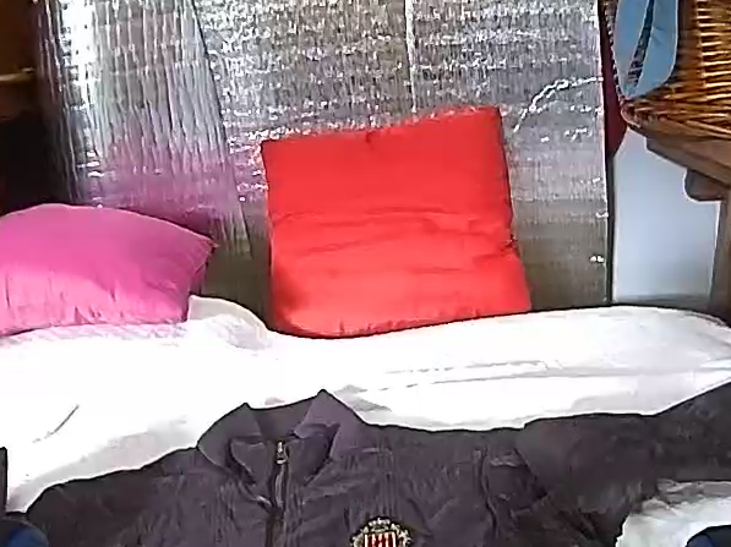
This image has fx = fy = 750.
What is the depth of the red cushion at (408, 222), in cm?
124.0
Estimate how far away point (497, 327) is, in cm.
105.1
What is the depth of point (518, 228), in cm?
136.2
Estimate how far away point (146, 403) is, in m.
0.915
